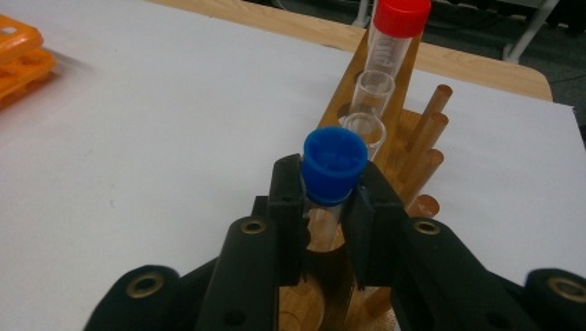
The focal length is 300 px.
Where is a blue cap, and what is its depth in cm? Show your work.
Location: (335, 148)
Opposite edges: (328, 205), (339, 127)
Apparent size = sqrt((339 - 328)^2 + (205 - 127)^2) = 79 px
Physical size: about 2.2 cm
Depth = focal length * physical size / apparent size = 300 * 2.2 / 79 = 8.4 cm
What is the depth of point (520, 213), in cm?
21.2
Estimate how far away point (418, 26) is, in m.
0.121
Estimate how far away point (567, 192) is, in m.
0.224
